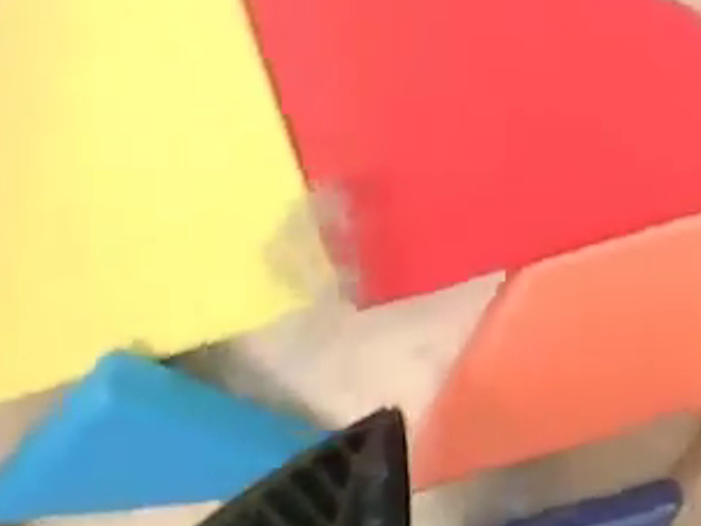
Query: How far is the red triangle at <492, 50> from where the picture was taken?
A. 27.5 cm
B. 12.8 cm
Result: B.
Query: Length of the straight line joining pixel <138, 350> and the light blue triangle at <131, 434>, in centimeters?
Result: 1.1 cm
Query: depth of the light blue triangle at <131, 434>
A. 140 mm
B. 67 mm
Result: A.
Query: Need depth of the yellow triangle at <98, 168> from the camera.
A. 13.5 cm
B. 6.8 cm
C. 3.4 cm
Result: A.
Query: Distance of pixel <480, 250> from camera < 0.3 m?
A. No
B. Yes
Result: B.
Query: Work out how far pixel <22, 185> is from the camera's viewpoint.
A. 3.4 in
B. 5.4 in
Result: B.
